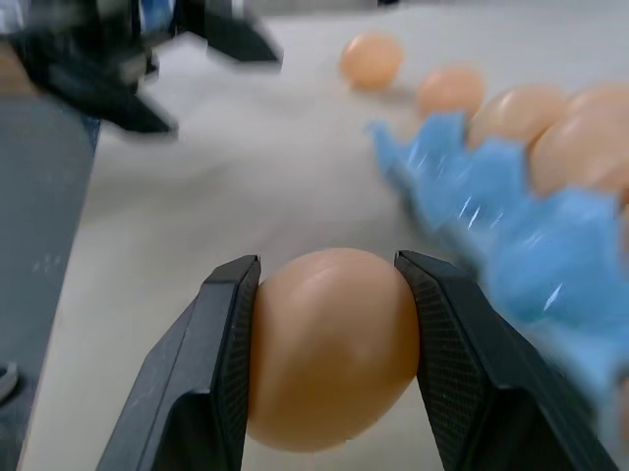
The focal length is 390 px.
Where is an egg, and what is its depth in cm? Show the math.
Position in the image: (335, 336)
Opposite edges: (251, 347), (417, 353)
Size in the image = sqrt((417 - 251)^2 + (353 - 347)^2) = 166 px
True size: about 3.4 cm
Distance from the camera = focal length * true size / size in the image = 390 * 3.4 / 166 = 8.0 cm
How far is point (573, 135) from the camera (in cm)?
15.0
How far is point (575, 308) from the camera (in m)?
0.124
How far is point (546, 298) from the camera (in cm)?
12.8
